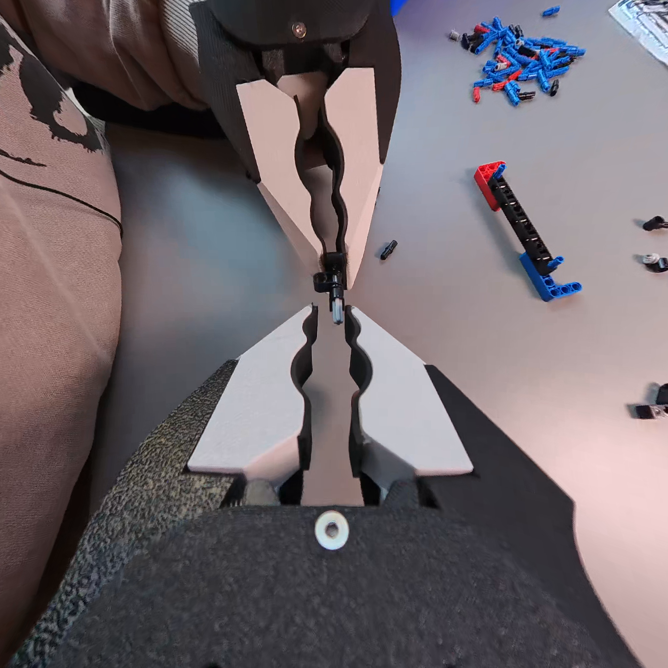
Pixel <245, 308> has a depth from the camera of 20cm.
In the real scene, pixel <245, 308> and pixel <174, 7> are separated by 19cm, point to point.
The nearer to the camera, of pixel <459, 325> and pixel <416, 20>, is pixel <459, 325>.
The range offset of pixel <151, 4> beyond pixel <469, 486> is 11cm.
